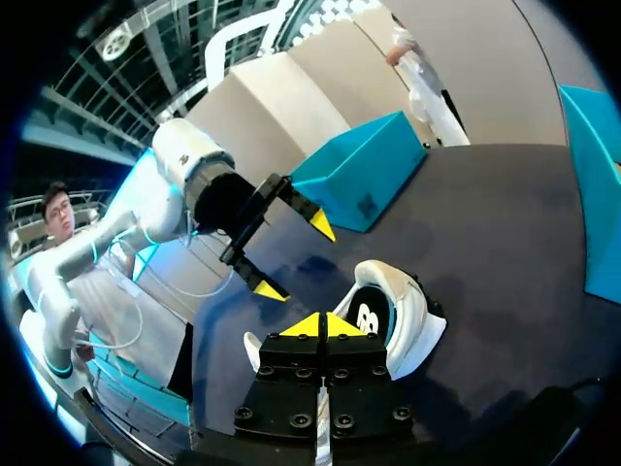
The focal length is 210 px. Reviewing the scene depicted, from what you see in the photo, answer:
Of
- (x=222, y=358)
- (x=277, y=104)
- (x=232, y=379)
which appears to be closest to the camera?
(x=232, y=379)

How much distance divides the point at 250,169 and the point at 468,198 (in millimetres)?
1731

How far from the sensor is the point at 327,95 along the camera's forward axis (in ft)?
5.798

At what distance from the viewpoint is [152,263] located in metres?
1.513

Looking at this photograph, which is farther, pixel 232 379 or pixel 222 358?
pixel 222 358

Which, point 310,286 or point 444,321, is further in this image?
point 310,286

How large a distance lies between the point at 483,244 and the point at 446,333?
0.134 meters

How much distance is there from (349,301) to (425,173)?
37.6 centimetres

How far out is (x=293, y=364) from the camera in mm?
71

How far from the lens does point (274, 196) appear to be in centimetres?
23.7

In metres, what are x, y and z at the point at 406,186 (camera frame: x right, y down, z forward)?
(0.190, -0.120, 0.436)

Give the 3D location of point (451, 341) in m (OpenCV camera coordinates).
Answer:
(0.140, 0.112, 0.172)

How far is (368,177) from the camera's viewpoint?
39.3 centimetres

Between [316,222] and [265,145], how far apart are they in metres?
1.614

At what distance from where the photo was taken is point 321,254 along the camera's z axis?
0.465m

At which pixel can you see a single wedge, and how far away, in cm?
[415, 332], 15.3 cm

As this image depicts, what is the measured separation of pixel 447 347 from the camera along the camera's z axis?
17.1 cm

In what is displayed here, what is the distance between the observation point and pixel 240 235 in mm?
244
